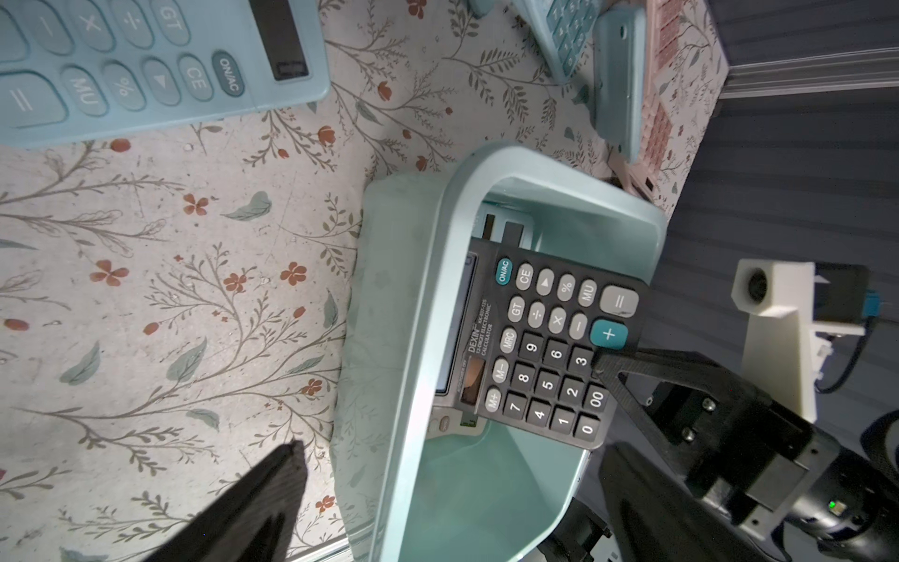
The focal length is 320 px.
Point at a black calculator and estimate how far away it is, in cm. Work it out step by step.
Location: (544, 309)
Endpoints: (513, 425), (564, 259)
Size in pixels = √((564 − 513)² + (425 − 259)²) = 174 px
Actual size ≈ 11.6 cm
Depth = focal length × actual size ÷ size in pixels = 320 × 11.6 ÷ 174 = 21.3 cm
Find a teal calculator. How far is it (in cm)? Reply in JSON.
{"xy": [110, 67], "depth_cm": 13.8}
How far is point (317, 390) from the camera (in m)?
0.269
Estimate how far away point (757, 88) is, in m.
0.586
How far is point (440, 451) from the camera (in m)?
0.326
